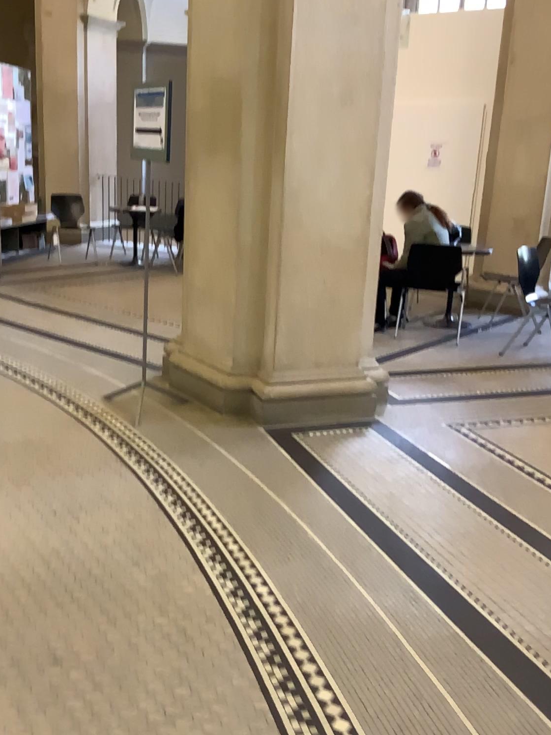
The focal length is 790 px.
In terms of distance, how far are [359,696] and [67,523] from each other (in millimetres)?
1437

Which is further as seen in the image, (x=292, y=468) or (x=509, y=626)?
(x=292, y=468)

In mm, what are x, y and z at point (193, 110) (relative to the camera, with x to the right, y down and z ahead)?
(-479, -1493, 4528)

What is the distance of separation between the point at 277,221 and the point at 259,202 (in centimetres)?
15

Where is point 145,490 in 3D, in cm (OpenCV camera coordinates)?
(-59, 55, 355)

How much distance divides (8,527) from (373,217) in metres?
2.69

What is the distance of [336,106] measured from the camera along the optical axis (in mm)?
4120

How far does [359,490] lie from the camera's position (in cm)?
368

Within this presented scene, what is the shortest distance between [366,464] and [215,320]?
1313 mm

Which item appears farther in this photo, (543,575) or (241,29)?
(241,29)

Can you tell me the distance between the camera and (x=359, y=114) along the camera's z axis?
13.9 feet

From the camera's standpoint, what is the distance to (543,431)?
4519 millimetres

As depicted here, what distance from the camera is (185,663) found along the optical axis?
93.7 inches

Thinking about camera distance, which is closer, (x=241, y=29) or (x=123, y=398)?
(x=241, y=29)

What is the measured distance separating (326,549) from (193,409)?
174 cm

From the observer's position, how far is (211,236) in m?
4.61

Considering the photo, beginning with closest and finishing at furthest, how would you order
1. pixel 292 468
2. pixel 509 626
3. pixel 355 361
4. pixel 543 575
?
pixel 509 626 < pixel 543 575 < pixel 292 468 < pixel 355 361

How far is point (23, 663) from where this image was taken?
91.7 inches

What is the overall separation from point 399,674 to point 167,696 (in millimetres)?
692

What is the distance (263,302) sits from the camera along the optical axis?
176 inches

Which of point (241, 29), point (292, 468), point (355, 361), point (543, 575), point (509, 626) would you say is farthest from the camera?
point (355, 361)

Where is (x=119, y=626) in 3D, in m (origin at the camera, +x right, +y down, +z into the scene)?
(-0.50, 0.83, 2.53)

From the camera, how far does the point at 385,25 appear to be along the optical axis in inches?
163
